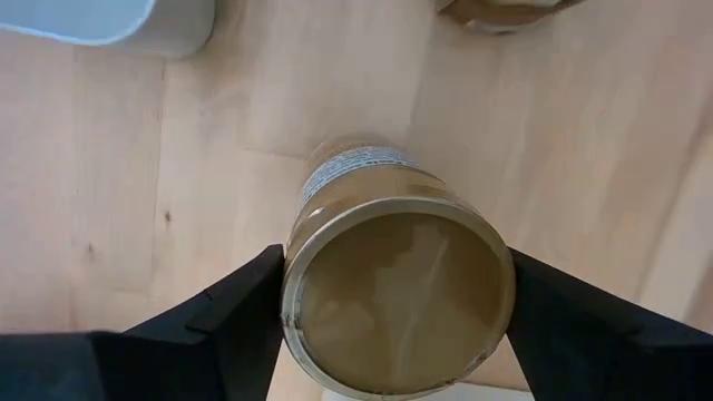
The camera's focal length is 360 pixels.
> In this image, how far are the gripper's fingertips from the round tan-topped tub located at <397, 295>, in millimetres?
about 24mm
